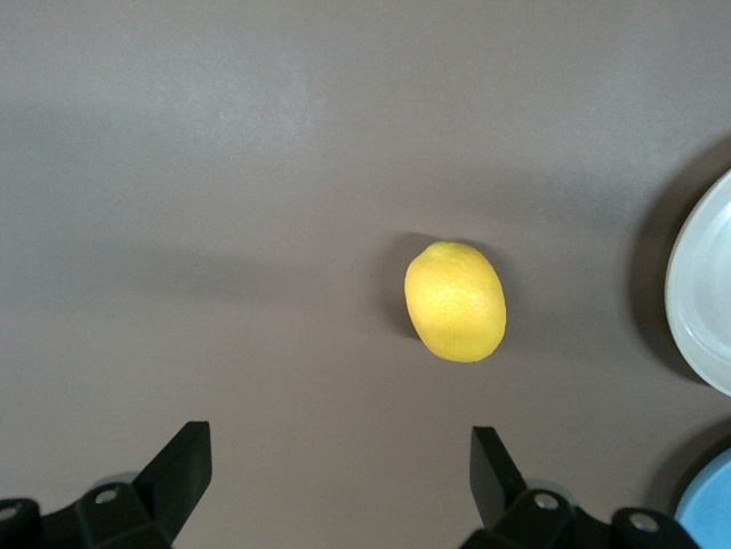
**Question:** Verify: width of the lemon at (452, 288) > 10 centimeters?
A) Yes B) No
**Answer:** B) No

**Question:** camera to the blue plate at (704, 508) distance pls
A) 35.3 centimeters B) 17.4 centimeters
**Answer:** A) 35.3 centimeters

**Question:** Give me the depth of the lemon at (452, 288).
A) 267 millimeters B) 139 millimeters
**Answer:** A) 267 millimeters

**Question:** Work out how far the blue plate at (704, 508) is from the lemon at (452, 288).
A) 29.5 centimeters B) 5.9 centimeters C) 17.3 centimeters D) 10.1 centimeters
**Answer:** A) 29.5 centimeters

